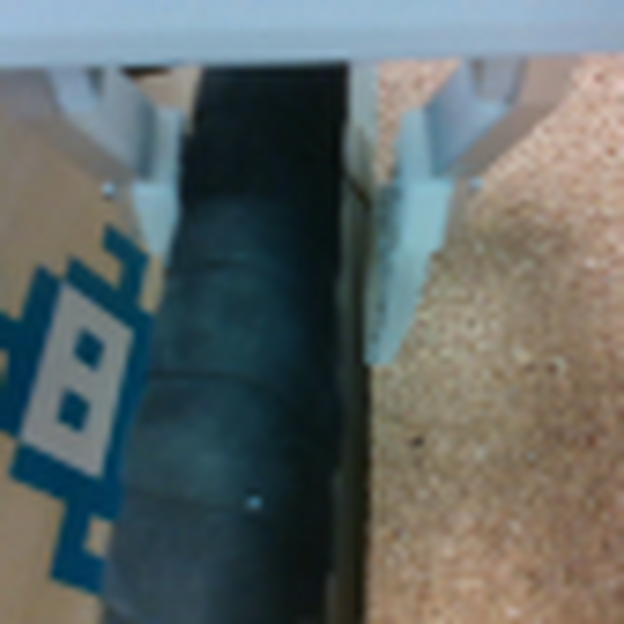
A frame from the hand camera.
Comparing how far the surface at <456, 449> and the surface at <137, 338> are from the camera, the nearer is the surface at <137, 338>.
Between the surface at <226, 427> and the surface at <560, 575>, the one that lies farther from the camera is the surface at <560, 575>.
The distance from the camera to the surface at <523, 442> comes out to 9.9 inches.
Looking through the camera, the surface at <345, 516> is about 11.3 inches away.
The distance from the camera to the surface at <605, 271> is 10.6 inches.
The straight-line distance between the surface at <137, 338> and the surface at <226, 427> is 3.8 inches.
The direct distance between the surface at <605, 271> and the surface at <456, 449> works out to 3.1 inches.
